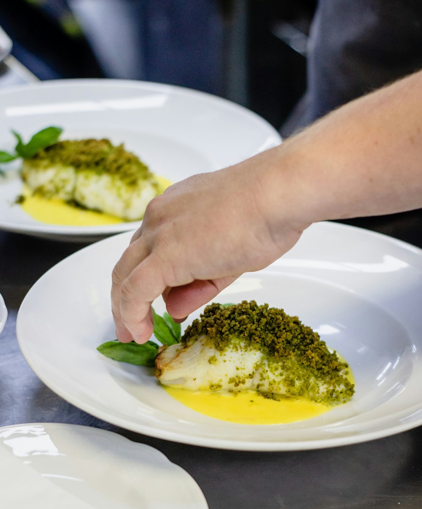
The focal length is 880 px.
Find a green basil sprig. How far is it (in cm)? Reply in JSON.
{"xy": [144, 349], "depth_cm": 54.6}
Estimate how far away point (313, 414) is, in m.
0.52
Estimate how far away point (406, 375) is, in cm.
53.3
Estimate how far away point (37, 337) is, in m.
0.52
